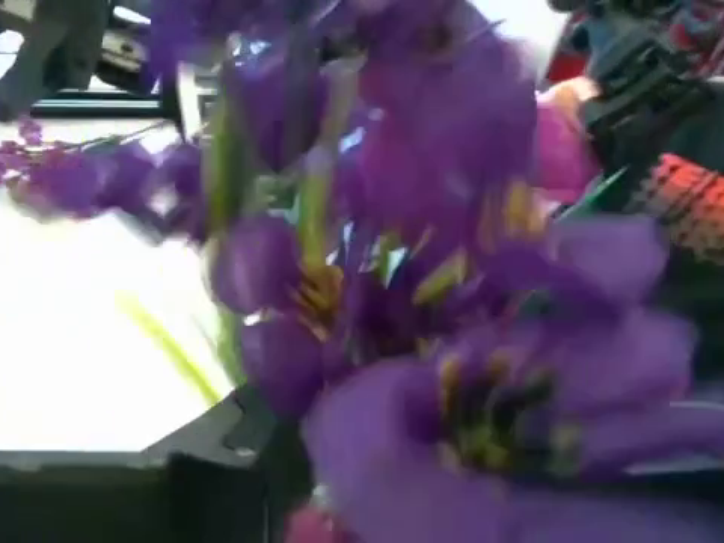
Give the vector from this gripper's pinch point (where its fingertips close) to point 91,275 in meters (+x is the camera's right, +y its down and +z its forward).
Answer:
(-0.263, -0.017, 0.341)

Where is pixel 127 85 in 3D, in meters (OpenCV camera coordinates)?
(-0.138, -0.110, 0.279)

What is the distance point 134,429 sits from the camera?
1.127 feet

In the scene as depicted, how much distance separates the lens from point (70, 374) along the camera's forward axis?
36.3 cm

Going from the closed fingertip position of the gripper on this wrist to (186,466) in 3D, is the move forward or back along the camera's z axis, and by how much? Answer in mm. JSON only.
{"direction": "back", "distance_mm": 72}

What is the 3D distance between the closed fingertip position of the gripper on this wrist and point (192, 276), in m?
0.418

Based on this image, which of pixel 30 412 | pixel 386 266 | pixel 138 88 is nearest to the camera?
pixel 386 266

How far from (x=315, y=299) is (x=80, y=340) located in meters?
0.386

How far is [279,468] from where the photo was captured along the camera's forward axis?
66 mm

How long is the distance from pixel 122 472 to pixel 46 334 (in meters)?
0.431

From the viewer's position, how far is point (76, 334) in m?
0.395

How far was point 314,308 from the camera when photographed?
8.3 centimetres

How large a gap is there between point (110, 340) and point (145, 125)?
43.3 cm

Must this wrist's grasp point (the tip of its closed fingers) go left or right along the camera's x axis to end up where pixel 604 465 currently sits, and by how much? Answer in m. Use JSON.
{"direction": "right", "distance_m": 0.025}

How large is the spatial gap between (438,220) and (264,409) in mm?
40

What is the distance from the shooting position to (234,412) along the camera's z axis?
0.068 meters

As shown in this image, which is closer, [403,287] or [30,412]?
[403,287]

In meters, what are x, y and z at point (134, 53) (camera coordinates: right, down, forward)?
(-0.127, -0.122, 0.265)

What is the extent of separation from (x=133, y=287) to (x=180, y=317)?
0.198ft

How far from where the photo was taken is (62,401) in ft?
1.132

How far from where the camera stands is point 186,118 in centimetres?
69.9

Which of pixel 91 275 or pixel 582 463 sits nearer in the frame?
pixel 582 463

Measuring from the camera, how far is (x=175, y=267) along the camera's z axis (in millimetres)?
492

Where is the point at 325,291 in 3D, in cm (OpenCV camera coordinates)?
(-0.6, 0.3, 8.2)

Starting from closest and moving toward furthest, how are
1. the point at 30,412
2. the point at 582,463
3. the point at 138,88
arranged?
1. the point at 582,463
2. the point at 138,88
3. the point at 30,412

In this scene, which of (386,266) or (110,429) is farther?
(110,429)

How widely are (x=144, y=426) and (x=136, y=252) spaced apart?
8.29 inches
